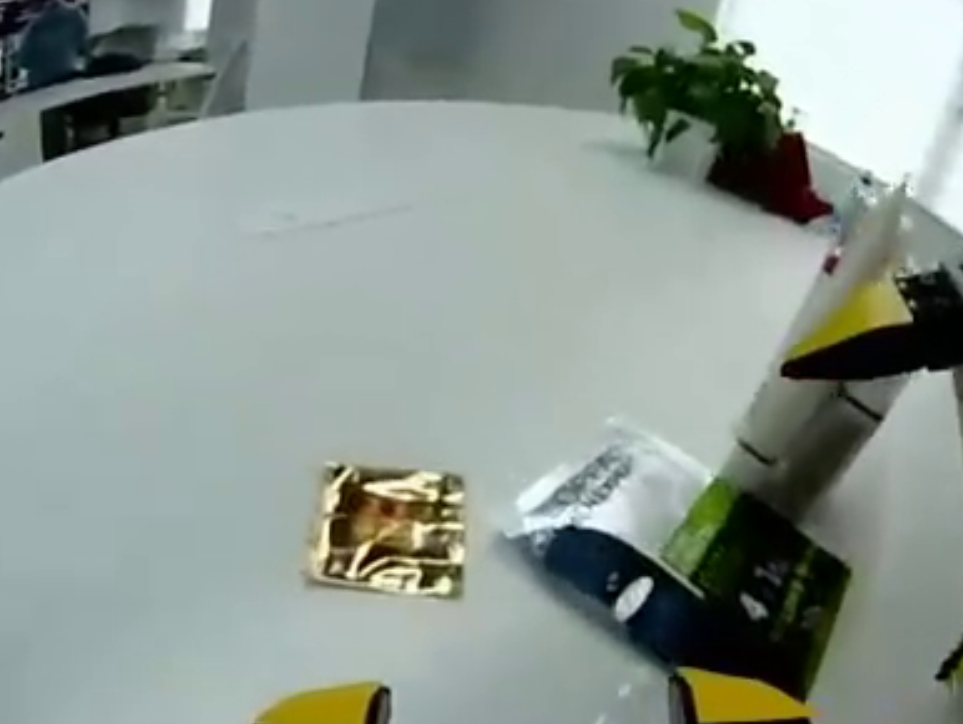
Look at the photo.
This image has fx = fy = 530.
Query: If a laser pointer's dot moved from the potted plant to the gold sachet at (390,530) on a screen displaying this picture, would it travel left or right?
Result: left
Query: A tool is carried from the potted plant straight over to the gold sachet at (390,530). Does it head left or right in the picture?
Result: left
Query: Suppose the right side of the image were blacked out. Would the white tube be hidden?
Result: yes
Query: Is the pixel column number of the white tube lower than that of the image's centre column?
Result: no
